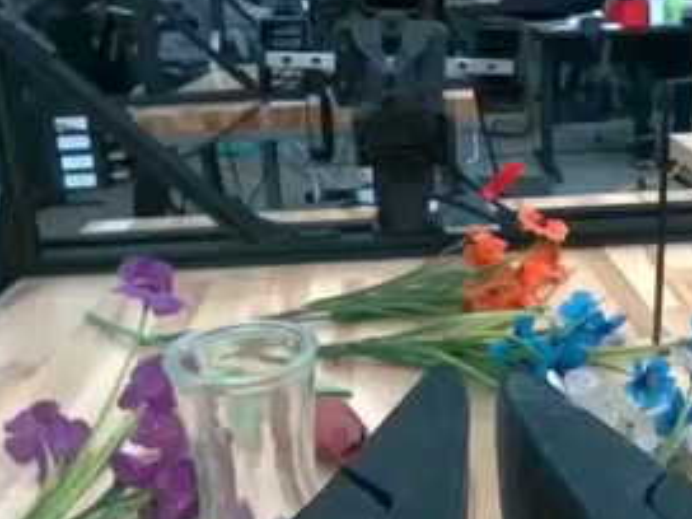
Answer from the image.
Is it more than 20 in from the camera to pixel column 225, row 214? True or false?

true

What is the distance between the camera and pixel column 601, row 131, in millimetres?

Roughly 3800 mm.

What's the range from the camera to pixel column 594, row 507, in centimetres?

Estimated at 6.8 cm.

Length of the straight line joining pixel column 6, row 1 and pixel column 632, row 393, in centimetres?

About 59.8 cm.

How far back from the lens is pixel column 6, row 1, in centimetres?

Estimated at 72.7 cm.

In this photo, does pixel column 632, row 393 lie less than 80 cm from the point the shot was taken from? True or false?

true

